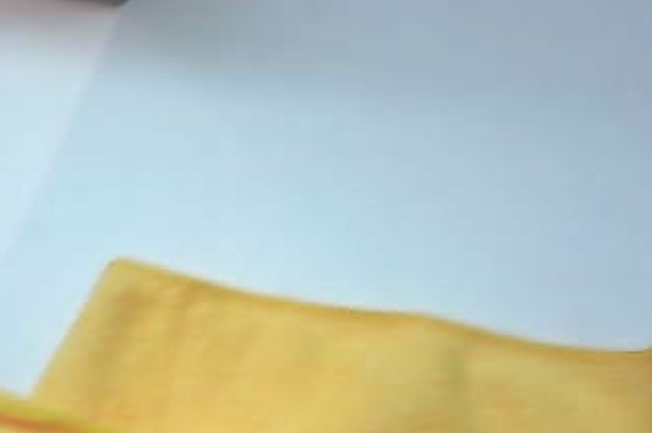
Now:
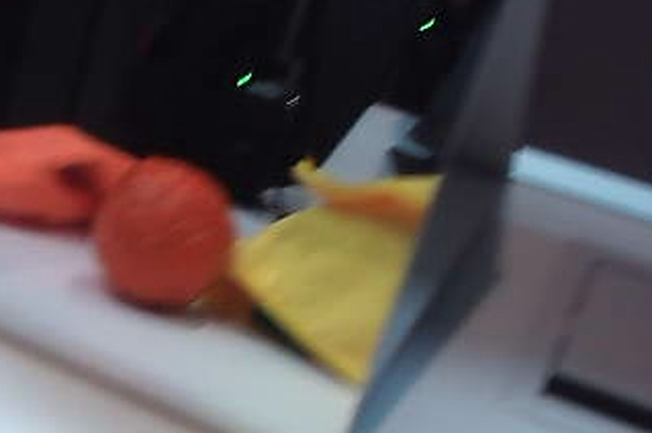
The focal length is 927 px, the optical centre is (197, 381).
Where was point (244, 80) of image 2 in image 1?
out of view
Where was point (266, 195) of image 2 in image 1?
out of view
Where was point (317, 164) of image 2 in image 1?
out of view
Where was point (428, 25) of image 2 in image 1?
out of view
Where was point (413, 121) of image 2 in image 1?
out of view
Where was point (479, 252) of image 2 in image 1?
out of view
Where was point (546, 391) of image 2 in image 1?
out of view
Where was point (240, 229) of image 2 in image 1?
out of view
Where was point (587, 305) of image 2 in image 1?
out of view
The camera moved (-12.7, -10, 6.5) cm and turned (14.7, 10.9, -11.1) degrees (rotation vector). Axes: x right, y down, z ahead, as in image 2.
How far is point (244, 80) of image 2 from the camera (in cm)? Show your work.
Same point in image 1: out of view, so can't triangulate
Estimated depth ≈ 28.1 cm
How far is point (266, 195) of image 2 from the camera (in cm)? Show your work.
Same point in image 1: out of view, so can't triangulate
Estimated depth ≈ 29.3 cm
